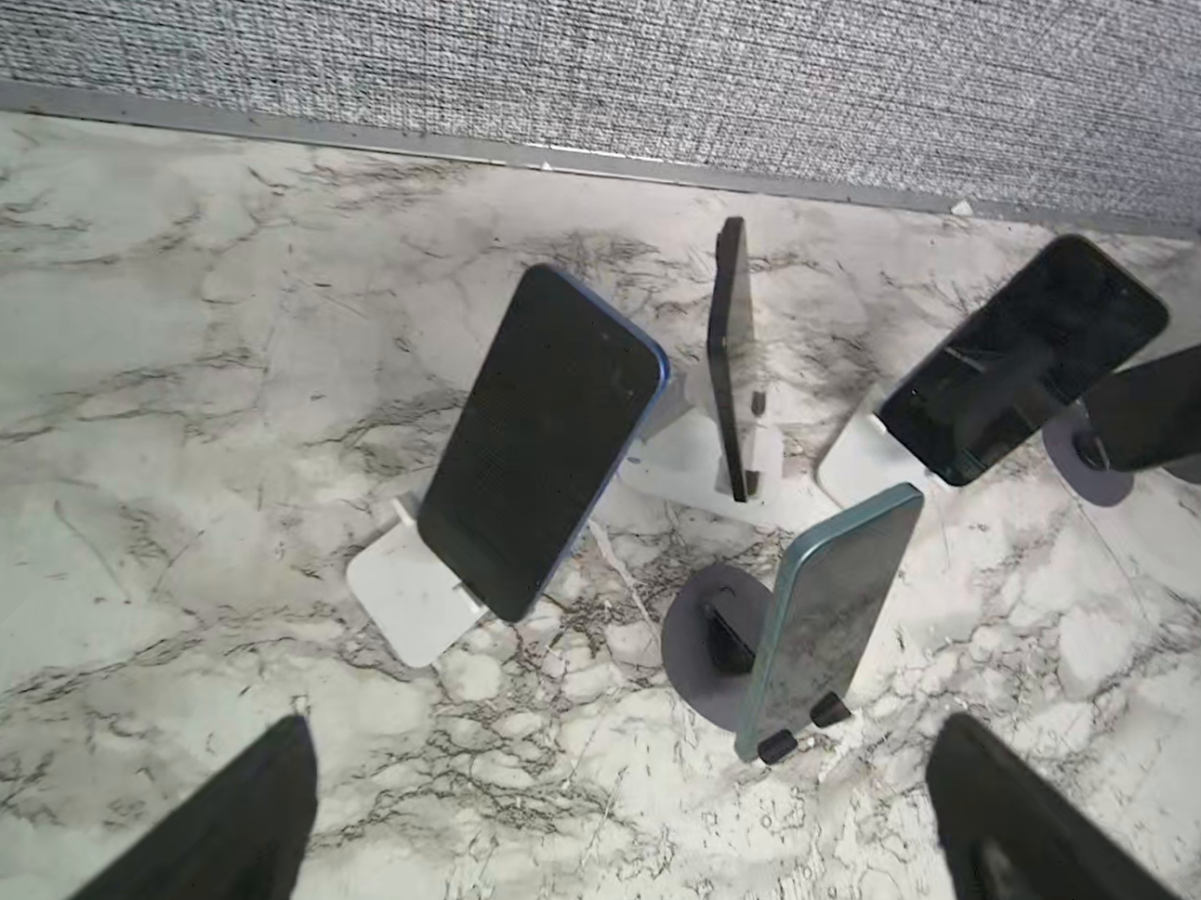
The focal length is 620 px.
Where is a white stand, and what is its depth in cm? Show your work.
Pixel: (417, 600)
Opposite edges: (371, 543), (450, 644)
Apparent size = sqrt((450 - 371)^2 + (644 - 543)^2) = 128 px
Real size ≈ 6.6 cm
Distance from the camera = focal length * real size / apparent size = 620 * 6.6 / 128 = 32.0 cm
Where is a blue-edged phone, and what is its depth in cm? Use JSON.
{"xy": [838, 565], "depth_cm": 24.0}
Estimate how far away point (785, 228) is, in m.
0.53
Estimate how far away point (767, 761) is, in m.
0.30
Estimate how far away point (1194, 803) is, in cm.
40.8
